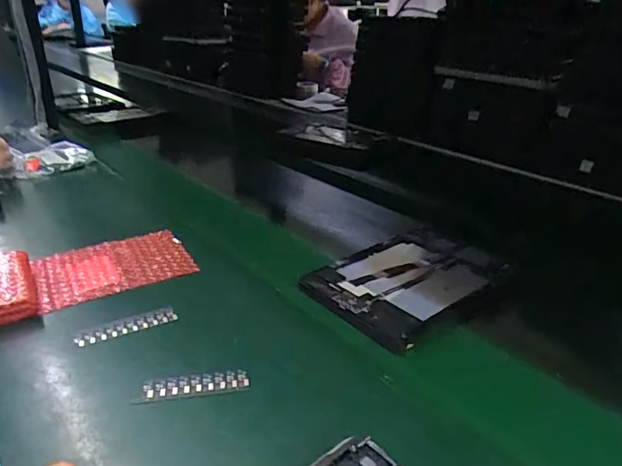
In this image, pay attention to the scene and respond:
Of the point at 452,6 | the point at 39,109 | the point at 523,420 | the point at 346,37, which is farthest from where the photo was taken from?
the point at 346,37

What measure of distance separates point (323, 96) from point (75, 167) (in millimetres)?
988

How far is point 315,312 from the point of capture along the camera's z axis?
1.680 feet

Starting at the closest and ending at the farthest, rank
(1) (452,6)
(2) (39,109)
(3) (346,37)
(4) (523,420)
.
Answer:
(4) (523,420) < (2) (39,109) < (1) (452,6) < (3) (346,37)

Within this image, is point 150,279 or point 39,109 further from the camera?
point 39,109

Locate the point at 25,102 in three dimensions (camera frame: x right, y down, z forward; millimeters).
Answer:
(-647, -295, 1061)

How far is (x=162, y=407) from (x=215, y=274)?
20.5 cm

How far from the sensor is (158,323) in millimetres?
490

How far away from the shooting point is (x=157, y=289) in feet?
1.790

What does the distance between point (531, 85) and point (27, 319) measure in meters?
0.963

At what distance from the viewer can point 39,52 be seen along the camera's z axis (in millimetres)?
977

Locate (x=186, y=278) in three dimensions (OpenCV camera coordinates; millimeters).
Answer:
(-148, 54, 561)

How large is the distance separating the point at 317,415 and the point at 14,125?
3.512 feet

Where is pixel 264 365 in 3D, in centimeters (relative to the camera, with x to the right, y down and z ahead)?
(-4.3, 12.2, 44.2)

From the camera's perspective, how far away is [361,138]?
119.2 centimetres

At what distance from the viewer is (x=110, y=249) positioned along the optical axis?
2.013 ft

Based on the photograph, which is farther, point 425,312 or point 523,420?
point 425,312

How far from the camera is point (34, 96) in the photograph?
1045 mm

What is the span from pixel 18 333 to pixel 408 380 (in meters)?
0.386

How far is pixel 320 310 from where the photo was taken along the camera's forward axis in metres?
0.514

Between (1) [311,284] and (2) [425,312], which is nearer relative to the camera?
(2) [425,312]

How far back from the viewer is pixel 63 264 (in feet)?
1.896

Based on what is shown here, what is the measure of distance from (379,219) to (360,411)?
0.423 metres
